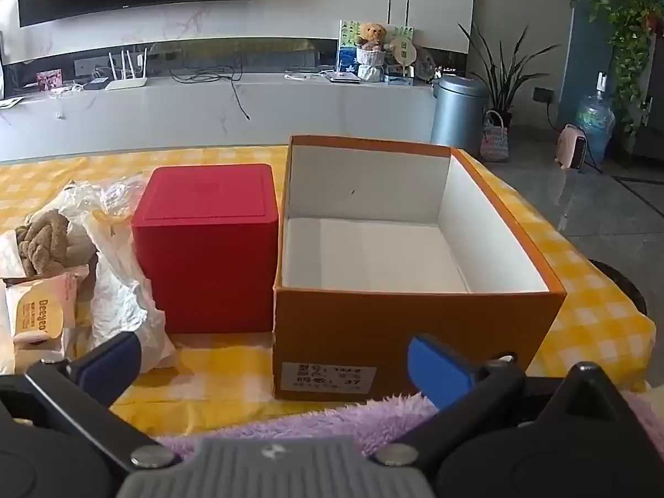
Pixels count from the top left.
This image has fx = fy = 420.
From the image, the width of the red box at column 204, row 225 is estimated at 11 centimeters.
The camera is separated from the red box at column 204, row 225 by 31 centimeters.
